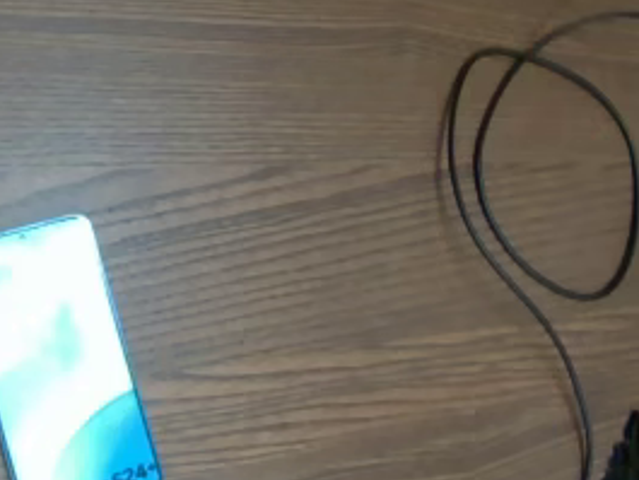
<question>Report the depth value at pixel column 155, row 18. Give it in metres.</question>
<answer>0.472 metres</answer>
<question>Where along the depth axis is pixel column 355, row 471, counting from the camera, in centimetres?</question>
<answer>50.5 centimetres</answer>
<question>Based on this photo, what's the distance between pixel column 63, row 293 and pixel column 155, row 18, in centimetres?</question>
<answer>18.0 centimetres</answer>
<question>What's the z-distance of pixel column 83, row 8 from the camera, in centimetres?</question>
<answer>44.9 centimetres</answer>
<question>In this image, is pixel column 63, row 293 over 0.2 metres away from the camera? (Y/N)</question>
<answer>Y</answer>
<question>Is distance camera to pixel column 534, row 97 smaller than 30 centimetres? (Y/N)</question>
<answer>N</answer>
